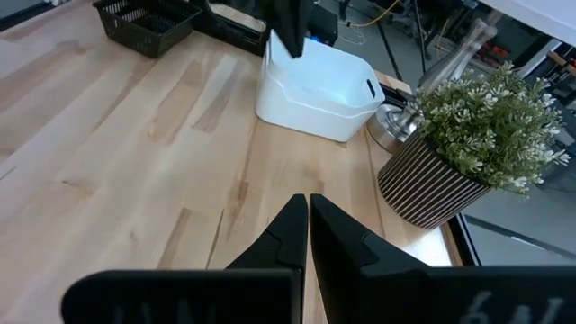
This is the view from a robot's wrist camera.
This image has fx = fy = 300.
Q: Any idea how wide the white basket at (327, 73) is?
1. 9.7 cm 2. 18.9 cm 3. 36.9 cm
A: 2.
